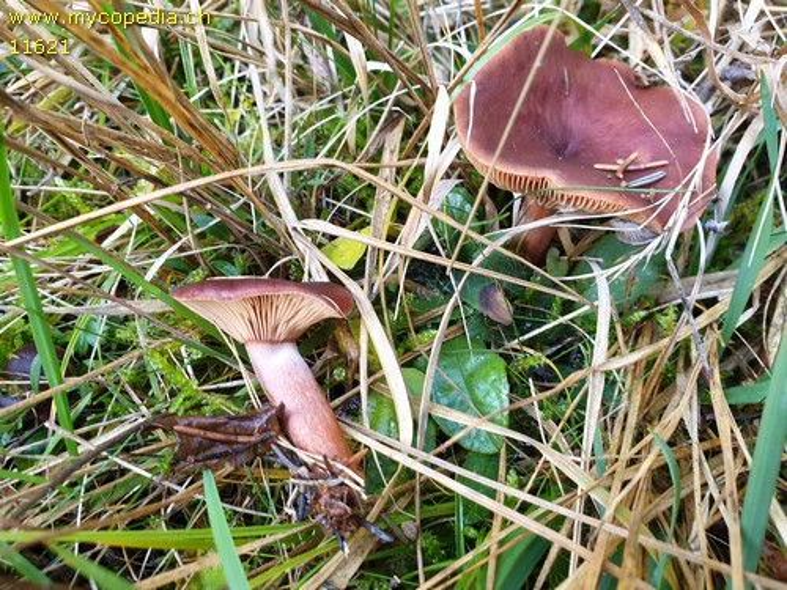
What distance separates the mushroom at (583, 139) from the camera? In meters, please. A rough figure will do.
0.24 m from the camera.
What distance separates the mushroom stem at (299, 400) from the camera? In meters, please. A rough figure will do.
0.22 m from the camera.
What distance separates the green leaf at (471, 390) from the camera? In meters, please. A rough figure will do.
0.23 m from the camera.
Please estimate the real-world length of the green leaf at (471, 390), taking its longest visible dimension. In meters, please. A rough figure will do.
I'd put the green leaf at (471, 390) at 0.03 m.
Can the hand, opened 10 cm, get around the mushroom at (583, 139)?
yep
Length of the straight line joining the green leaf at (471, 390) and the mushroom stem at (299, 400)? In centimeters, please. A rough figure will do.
~5 cm
